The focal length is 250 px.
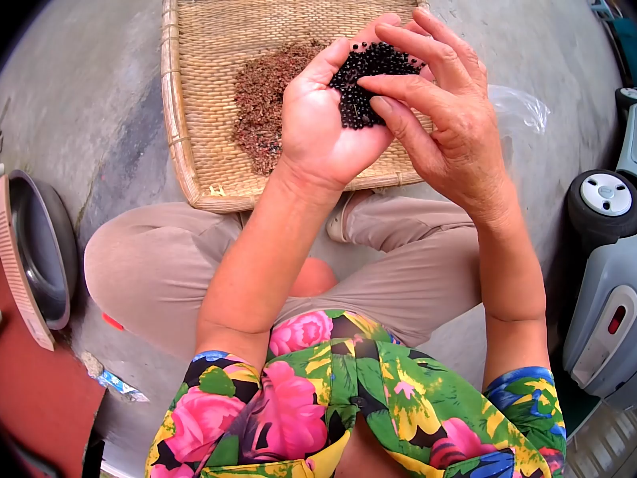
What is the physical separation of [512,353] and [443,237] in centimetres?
17.7

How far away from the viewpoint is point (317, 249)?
0.640 meters

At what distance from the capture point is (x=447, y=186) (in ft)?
0.456

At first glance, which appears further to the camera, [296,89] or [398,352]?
[398,352]

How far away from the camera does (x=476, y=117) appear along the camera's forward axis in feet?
0.329

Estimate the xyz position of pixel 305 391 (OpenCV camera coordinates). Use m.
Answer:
(-0.013, 0.126, 0.176)

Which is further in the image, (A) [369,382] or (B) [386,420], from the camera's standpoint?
(A) [369,382]

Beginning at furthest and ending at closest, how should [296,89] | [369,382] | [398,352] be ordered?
1. [398,352]
2. [369,382]
3. [296,89]

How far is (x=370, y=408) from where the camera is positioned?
164mm

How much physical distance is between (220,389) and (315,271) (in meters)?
0.431

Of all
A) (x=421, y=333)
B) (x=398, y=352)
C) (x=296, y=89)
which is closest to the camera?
(x=296, y=89)

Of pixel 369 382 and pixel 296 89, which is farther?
pixel 369 382

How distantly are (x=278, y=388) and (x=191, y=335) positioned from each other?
0.126 meters

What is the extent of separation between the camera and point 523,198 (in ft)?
2.497

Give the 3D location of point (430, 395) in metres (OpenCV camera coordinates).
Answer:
(0.103, 0.145, 0.177)

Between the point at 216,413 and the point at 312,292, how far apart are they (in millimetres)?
390

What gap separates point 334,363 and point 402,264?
0.598 feet

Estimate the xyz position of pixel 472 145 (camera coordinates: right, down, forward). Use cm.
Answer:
(8.3, -5.2, 10.8)

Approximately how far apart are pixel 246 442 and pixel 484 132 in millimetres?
250

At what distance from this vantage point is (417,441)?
13.5cm

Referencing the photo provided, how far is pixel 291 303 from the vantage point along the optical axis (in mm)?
390

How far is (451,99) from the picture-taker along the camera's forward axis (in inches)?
4.13

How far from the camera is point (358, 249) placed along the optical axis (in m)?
0.650
